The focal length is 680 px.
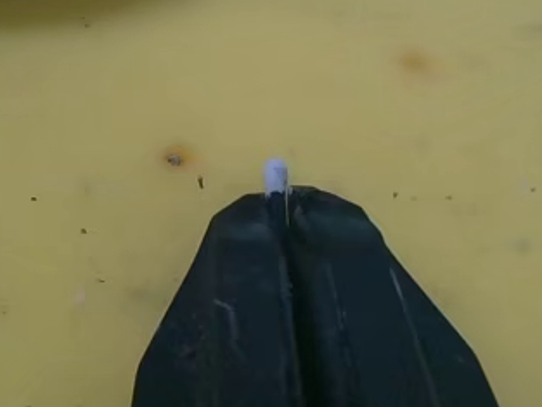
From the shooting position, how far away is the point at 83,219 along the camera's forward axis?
10.3cm

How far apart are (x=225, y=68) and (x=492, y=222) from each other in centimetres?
5.4

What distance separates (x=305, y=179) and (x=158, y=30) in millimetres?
46

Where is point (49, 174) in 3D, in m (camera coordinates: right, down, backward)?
(-0.036, -0.005, -0.107)

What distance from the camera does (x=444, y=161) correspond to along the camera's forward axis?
0.380 ft

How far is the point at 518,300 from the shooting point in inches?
3.98

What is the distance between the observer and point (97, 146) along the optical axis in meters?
0.111

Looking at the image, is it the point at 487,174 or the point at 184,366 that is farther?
the point at 487,174

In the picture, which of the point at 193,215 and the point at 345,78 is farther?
the point at 345,78

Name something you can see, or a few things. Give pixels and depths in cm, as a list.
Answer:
- match (274, 177): 10.8 cm

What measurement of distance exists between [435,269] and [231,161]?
0.118 ft

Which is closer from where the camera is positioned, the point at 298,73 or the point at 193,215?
the point at 193,215

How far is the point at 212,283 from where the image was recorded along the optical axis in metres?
0.078

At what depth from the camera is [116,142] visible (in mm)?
112

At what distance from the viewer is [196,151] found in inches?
4.43

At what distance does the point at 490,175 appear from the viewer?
0.377ft

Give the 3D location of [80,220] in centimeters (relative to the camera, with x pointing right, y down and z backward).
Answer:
(-2.9, 0.3, -10.2)
